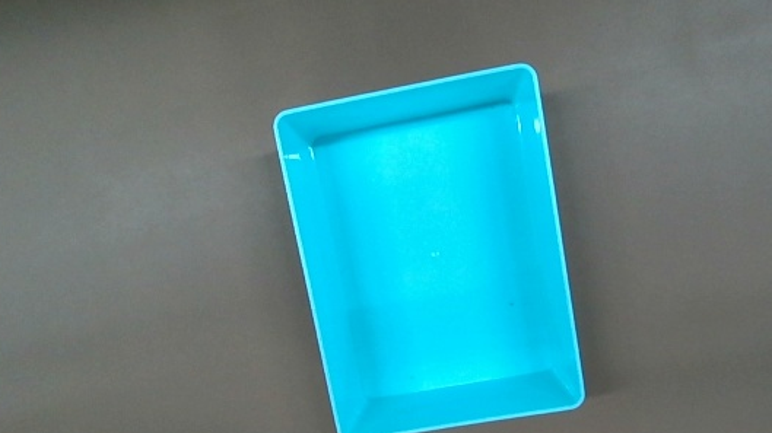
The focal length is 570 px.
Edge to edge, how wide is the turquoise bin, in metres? 0.240 m
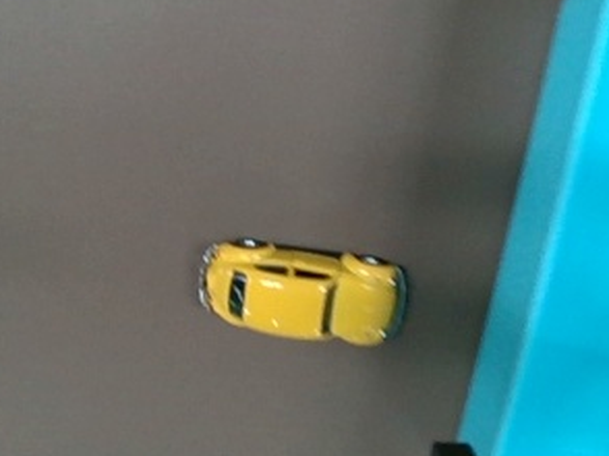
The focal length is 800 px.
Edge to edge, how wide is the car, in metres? 0.048 m
